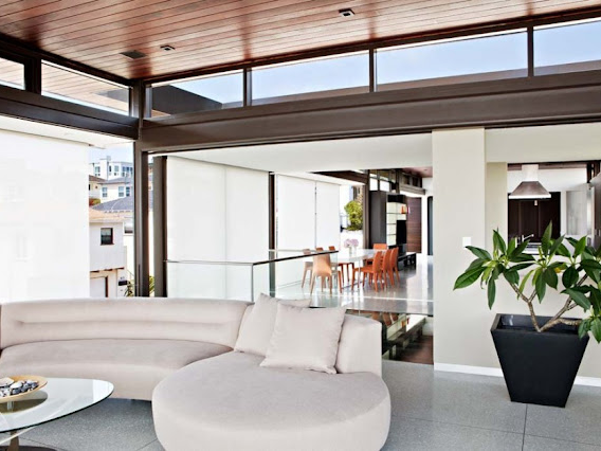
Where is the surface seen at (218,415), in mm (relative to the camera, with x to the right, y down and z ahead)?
(-410, 951, 2648)

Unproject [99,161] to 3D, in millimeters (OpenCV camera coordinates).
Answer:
(-2370, -757, 6289)

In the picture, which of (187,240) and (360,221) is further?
(360,221)

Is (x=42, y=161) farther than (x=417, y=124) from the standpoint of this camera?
Yes

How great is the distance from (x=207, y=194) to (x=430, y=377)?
4.22 metres

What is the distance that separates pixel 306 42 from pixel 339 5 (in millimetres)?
1002

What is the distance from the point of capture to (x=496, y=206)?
25.5 feet

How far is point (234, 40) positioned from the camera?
4819 mm

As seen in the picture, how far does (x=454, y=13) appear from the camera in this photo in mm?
4169

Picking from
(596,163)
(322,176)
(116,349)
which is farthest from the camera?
(322,176)

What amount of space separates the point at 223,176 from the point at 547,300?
193 inches

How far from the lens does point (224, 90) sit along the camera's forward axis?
575cm

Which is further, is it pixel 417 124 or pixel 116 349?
pixel 417 124

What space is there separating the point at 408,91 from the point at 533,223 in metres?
10.8

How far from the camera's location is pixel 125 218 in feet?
20.9

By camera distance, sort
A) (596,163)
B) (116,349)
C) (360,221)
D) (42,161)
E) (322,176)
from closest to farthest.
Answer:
(116,349)
(42,161)
(596,163)
(322,176)
(360,221)

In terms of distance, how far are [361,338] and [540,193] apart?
656 cm

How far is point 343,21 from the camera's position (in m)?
4.35

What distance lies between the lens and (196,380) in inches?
123

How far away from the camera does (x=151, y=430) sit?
3.38m

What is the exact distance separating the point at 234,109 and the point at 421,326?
344 cm

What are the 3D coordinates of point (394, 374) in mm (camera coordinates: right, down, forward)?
(823, 1306, 4616)

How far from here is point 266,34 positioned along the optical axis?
15.3ft
